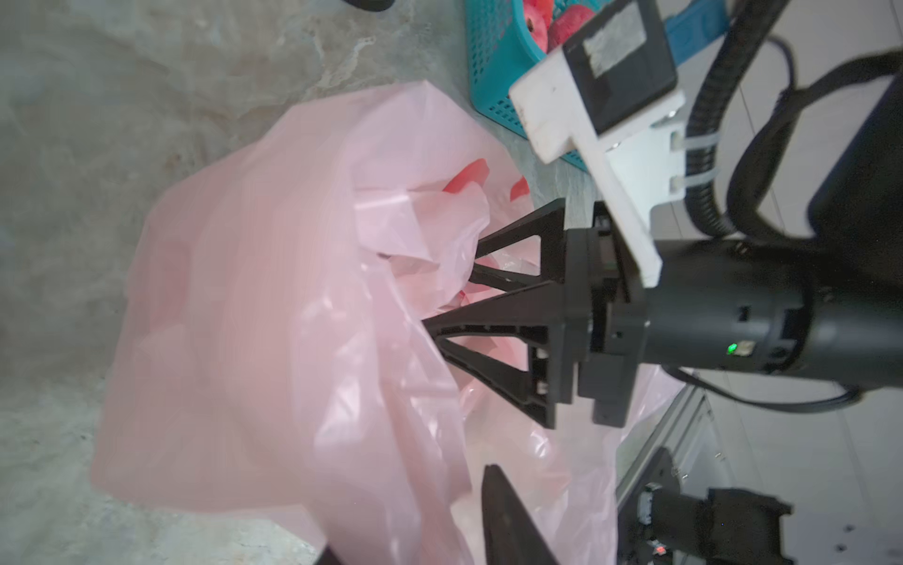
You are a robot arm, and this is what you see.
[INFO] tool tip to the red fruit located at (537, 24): 16.3 inches.
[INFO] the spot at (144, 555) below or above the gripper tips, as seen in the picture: Below.
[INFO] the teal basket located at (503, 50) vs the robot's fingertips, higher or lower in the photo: Higher.
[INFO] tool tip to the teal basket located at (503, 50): 13.4 inches.
